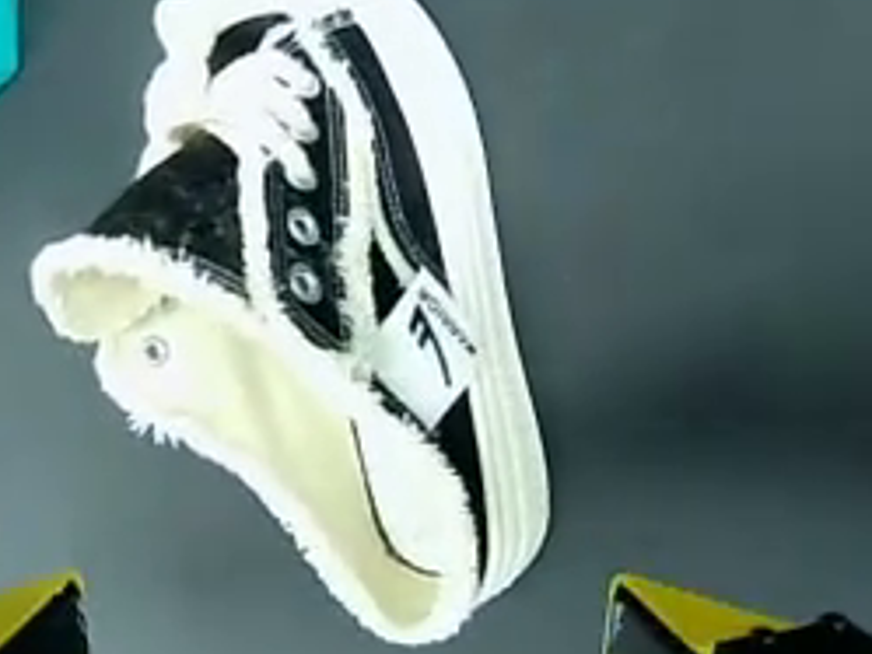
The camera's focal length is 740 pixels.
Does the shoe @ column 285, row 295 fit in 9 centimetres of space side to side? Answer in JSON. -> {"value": false}
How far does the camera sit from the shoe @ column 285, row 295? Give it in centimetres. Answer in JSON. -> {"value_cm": 18.8}
